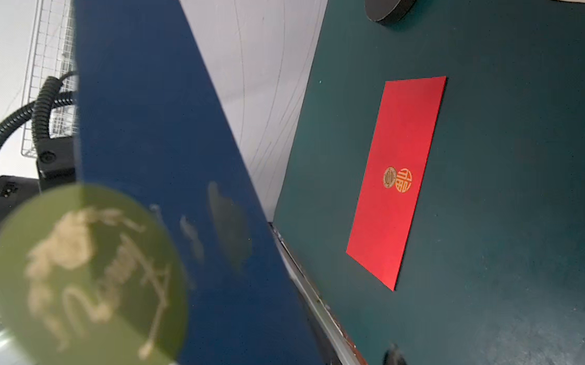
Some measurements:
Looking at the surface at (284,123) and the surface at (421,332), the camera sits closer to the surface at (421,332).
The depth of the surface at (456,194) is thirty-one centimetres.
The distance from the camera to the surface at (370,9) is forty-seven centimetres.
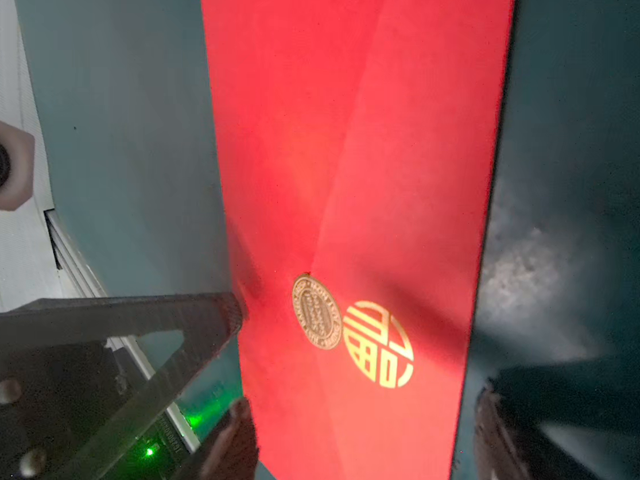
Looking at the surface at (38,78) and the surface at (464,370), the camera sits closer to the surface at (464,370).
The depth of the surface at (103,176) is twenty-eight centimetres.
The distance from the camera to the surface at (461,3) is seven centimetres.
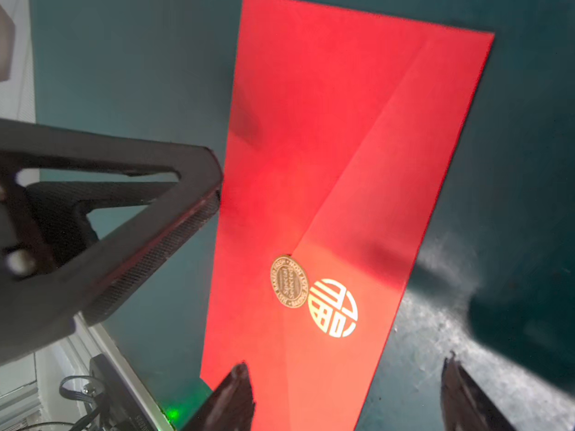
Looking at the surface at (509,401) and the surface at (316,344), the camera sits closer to the surface at (509,401).
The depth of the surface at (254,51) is fourteen centimetres.
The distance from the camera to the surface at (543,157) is eight centimetres.
